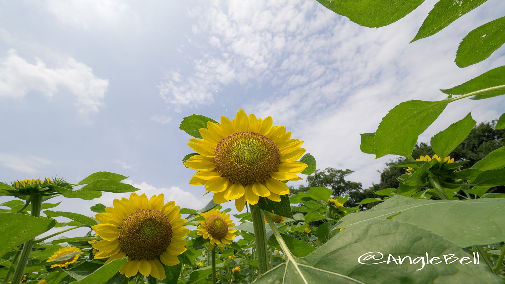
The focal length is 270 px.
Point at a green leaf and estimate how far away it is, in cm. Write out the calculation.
Position in the image: (405, 127)
Opposite edges: (374, 152), (447, 100)
Apparent span = √((447 - 374)² + (152 - 100)²) = 90 px
Physical span ≈ 13.3 cm
Depth = focal length × physical span / apparent span = 270 × 13.3 / 90 = 39.9 cm
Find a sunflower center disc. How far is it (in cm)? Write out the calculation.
Position in the image: (246, 157)
Opposite edges: (214, 157), (279, 158)
Apparent span = √((279 - 214)² + (158 - 157)²) = 65 px
Physical span ≈ 10.3 cm
Depth = focal length × physical span / apparent span = 270 × 10.3 / 65 = 42.8 cm
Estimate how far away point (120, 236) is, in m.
0.566
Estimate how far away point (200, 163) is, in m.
0.428
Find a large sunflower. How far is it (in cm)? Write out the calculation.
Position in the image: (245, 159)
Opposite edges: (185, 162), (306, 165)
Apparent span = √((306 - 185)² + (165 - 162)²) = 121 px
Physical span ≈ 19.0 cm
Depth = focal length × physical span / apparent span = 270 × 19.0 / 121 = 42.4 cm
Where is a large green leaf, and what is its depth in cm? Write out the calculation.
Position in the image: (378, 243)
Opposite edges: (253, 282), (498, 278)
Apparent span = √((498 - 253)² + (282 - 278)²) = 245 px
Physical span ≈ 22.4 cm
Depth = focal length × physical span / apparent span = 270 × 22.4 / 245 = 24.7 cm
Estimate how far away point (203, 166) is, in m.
0.428
